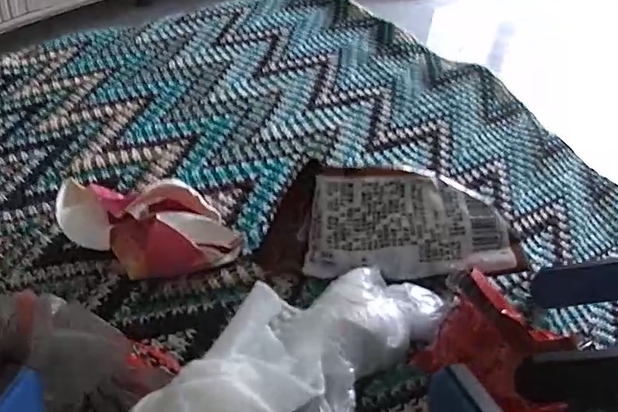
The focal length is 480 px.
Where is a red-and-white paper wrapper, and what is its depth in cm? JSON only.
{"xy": [163, 229], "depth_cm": 16.2}
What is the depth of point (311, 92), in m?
0.274
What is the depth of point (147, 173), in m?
0.224
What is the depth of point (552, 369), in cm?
12.8
